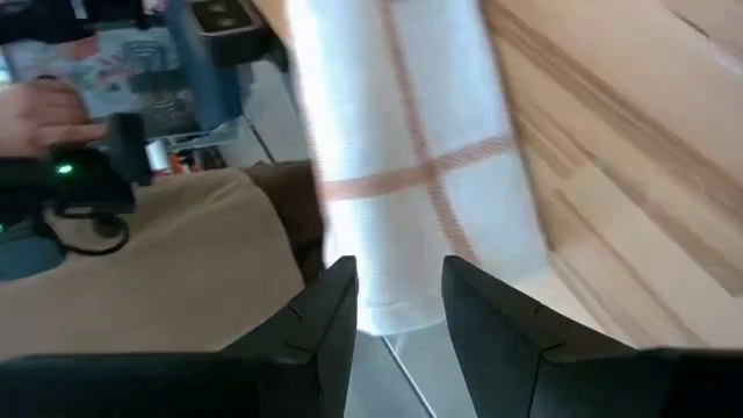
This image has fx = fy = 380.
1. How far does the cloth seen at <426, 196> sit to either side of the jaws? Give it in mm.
right by 13
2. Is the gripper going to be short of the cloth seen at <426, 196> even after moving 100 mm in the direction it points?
no
